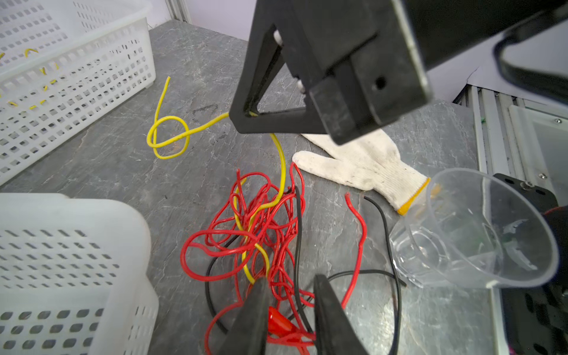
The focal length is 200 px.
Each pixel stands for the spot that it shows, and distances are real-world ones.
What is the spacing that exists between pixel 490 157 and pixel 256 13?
1.284 feet

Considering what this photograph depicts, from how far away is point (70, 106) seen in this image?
10.09 inches

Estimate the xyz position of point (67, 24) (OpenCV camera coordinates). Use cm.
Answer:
(-41.1, -26.3, 37.2)

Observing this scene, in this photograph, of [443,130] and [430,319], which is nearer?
[430,319]

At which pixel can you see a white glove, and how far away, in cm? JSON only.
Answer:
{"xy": [362, 163], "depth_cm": 26.8}

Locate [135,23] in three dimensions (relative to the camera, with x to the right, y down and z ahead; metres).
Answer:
(-0.211, -0.196, 0.276)

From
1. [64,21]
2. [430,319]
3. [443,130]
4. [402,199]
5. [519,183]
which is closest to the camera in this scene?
[430,319]

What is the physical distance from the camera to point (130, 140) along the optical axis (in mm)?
287

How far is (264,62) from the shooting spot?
0.332ft

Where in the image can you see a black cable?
(299, 234)

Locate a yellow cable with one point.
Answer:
(281, 166)

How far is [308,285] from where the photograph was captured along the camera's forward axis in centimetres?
19.5

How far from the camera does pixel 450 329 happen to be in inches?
7.10

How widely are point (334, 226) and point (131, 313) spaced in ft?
0.607

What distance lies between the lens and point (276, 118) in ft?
0.355

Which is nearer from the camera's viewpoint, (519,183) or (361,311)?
(361,311)

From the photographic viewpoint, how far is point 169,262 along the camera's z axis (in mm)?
202

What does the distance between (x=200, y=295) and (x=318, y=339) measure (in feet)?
0.497

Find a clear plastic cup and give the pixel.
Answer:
(479, 234)

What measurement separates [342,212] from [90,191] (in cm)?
30.7

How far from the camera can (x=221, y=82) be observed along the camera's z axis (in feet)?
1.215
